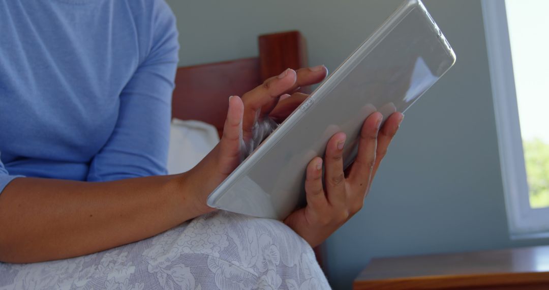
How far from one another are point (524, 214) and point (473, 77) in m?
0.51

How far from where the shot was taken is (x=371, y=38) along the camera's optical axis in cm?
52

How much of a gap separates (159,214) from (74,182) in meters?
0.12

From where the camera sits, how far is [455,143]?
1.79m

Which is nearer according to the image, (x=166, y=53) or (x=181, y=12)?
(x=166, y=53)

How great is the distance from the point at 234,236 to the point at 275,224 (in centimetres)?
7

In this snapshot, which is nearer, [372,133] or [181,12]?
[372,133]

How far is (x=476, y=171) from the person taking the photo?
5.80 ft

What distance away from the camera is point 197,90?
1.95m

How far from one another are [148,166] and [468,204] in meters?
1.20

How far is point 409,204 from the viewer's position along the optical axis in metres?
1.83

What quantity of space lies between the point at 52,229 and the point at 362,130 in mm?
367

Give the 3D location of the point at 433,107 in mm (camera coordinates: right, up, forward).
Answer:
(532, 127, 1807)

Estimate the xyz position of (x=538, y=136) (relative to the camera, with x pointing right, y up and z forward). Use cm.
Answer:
(91, 3, 187)

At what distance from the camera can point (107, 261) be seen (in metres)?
0.56

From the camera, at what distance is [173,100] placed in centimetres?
197

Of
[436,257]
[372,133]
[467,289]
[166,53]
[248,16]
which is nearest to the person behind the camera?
[372,133]

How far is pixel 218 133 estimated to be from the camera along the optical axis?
1904mm

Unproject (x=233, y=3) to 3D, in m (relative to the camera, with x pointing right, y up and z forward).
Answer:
(-0.16, 0.53, 2.04)

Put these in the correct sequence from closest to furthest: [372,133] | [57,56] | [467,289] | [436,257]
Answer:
[372,133], [57,56], [467,289], [436,257]

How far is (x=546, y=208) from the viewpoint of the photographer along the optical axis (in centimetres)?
186

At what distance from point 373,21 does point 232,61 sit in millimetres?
517

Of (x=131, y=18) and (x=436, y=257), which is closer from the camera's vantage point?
(x=131, y=18)
